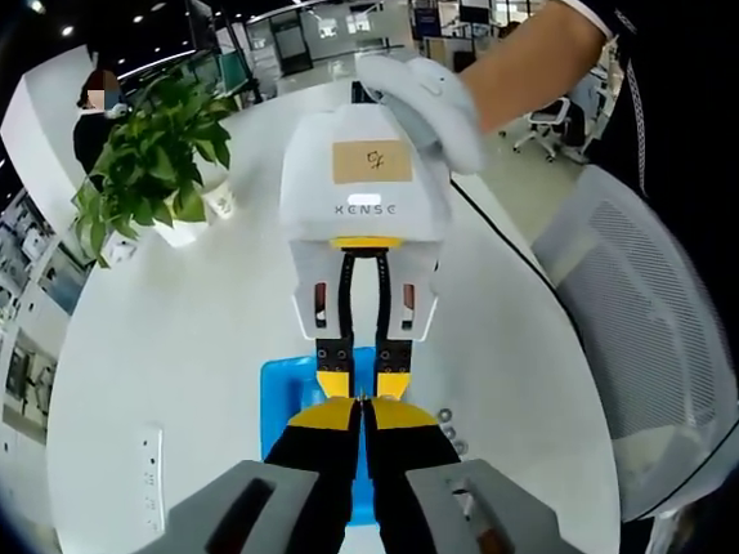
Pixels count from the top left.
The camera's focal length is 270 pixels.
Verify: pixel (289, 398) has smaller depth from the camera than the tan sticker at (370, 161). Return a boolean. -> false
Verify: pixel (574, 298) has smaller depth from the camera than pixel (222, 144). Return a boolean. -> true
Verify: pixel (473, 120) has smaller depth from the camera than pixel (453, 49). Return a boolean. -> true
